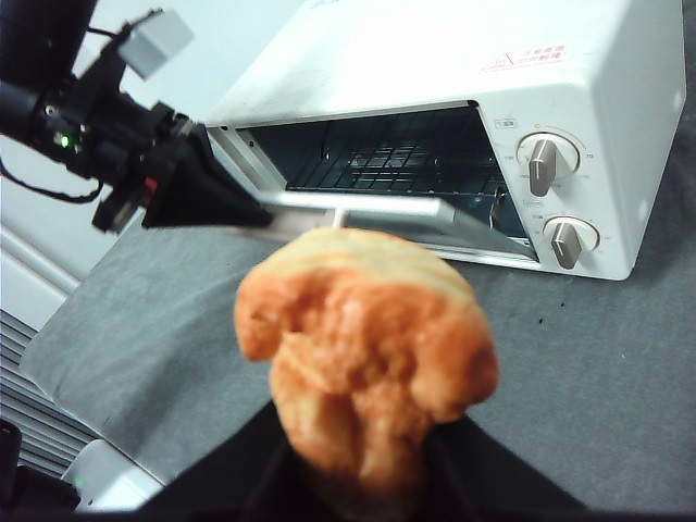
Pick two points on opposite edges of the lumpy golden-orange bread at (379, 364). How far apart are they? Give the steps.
Physical size ≈ 4.9 cm
Edges: (310, 231), (422, 447)
Size in the image = √((422 − 310)² + (447 − 231)²) = 243 px
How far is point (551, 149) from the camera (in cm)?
28.7
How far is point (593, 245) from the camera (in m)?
0.34
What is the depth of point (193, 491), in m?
0.07
